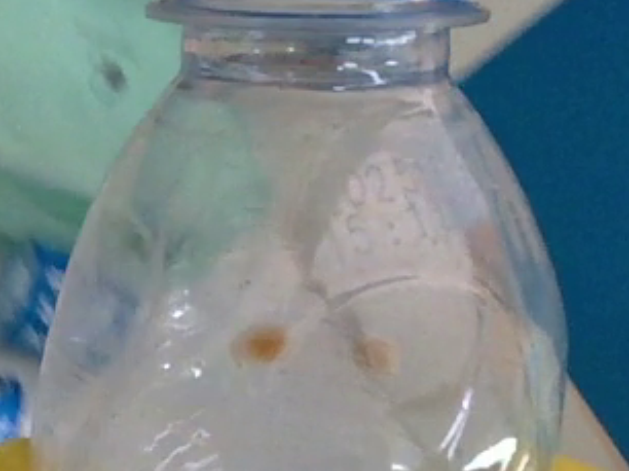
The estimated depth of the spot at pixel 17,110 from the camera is 45.5 cm.
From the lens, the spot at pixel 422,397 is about 6.7 cm away.
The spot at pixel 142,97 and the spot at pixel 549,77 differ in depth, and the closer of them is the spot at pixel 142,97.
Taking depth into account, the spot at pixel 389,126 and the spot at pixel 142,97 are 50.1 cm apart.
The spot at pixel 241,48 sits 7.6 cm from the camera.
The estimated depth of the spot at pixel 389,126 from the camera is 7.5 cm.
